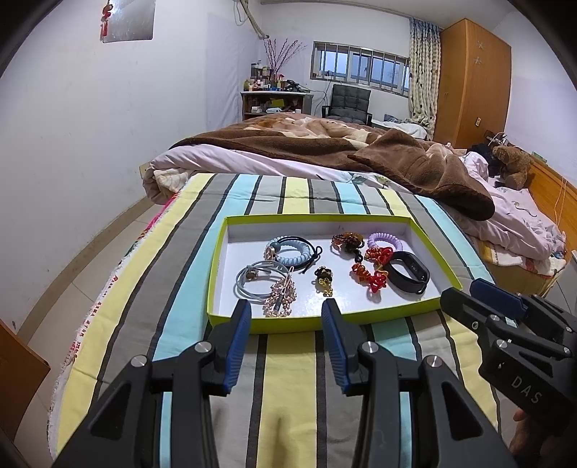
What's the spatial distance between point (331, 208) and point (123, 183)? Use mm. I'd say 1287mm.
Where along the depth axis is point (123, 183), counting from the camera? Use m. Maybe 1.034m.
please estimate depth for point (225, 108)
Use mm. It's roughly 1846mm from the lens.
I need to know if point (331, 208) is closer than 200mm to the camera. No
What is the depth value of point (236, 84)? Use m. It's roughly 1.844m from the lens.
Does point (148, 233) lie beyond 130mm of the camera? Yes
